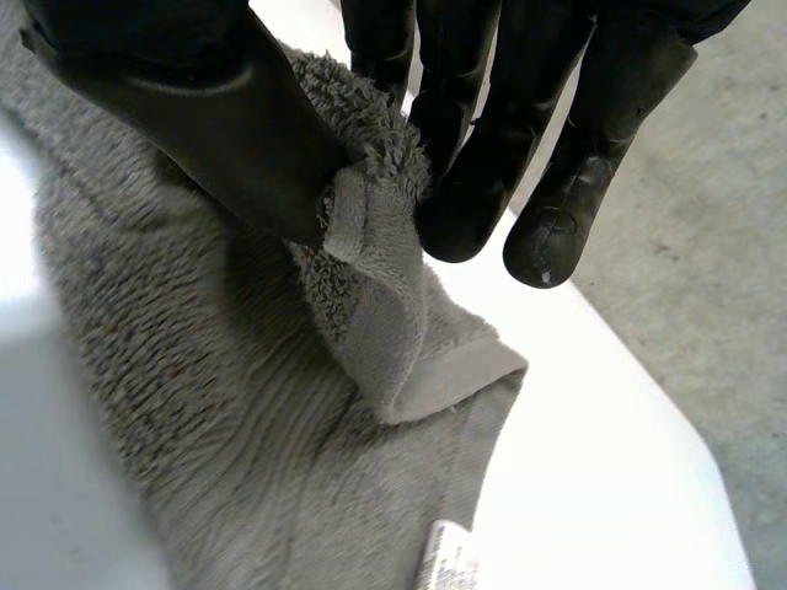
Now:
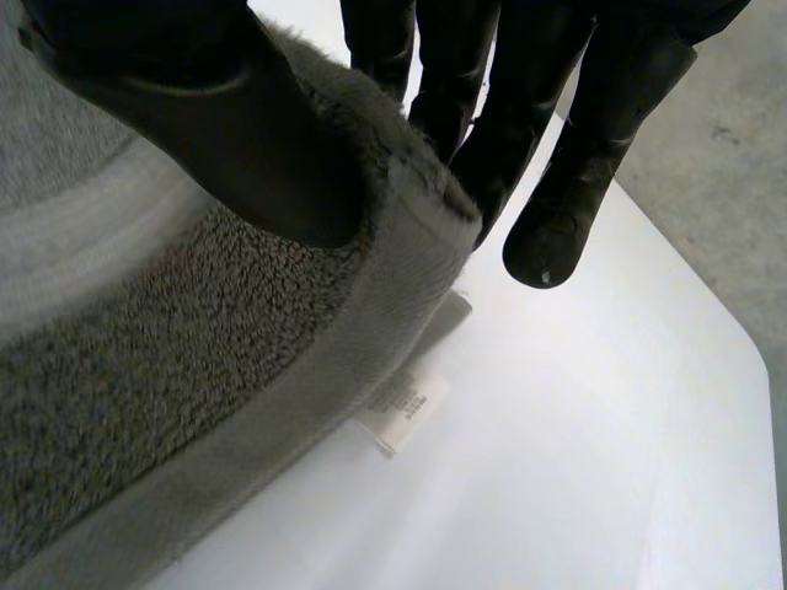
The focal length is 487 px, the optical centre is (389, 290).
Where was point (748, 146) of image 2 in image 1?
[685, 263]
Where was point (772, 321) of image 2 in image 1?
[715, 417]
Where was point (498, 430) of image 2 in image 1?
[546, 520]
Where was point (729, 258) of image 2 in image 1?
[675, 359]
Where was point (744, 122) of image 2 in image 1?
[680, 242]
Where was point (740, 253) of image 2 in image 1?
[684, 355]
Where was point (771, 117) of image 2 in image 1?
[701, 240]
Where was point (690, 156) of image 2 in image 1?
[638, 268]
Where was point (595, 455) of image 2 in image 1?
[621, 546]
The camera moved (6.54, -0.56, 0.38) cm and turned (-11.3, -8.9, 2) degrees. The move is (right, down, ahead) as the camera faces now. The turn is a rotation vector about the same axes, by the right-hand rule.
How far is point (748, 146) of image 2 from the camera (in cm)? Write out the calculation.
Same point in image 1: (685, 263)
Lens distortion: small
With the camera's turn undone = (685, 263) rotated by (11.3, 8.9, -2) degrees = (811, 141)
Parallax in x = 811 − 748 = 63 px
Pixels from centre = 811 − 389 = 422 px
Depth = (focal length × move right − pixels from centre × move ahead) / parallax = (487 × 6.54 − 422 × 0.38) / 63 = (3184.98 − 160.36) / 63 = 3024.62 / 63 = 48.0 cm
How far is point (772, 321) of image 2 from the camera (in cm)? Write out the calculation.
Same point in image 1: (715, 417)
Lens distortion: small
With the camera's turn undone = (715, 417) rotated by (11.3, 8.9, -2) degrees = (828, 314)
Parallax in x = 828 − 772 = 56 px
Pixels from centre = 828 − 389 = 439 px
Depth = (focal length × move right − pixels from centre × move ahead) / parallax = (487 × 6.54 − 439 × 0.38) / 56 = (3184.98 − 166.82) / 56 = 3018.16 / 56 = 53.9 cm
